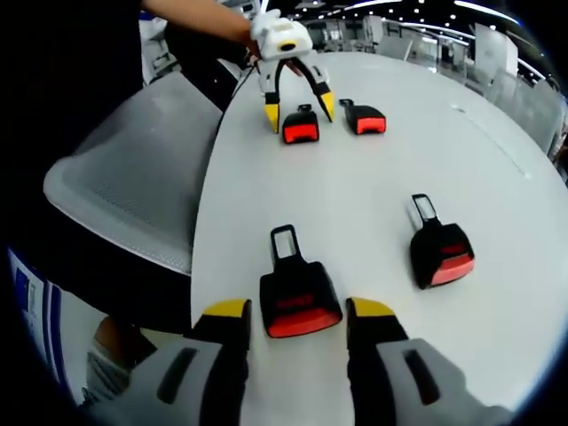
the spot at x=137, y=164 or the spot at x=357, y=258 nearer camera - the spot at x=357, y=258
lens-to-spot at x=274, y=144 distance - 26 centimetres
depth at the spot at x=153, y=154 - 20 centimetres
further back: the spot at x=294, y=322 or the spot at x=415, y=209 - the spot at x=415, y=209
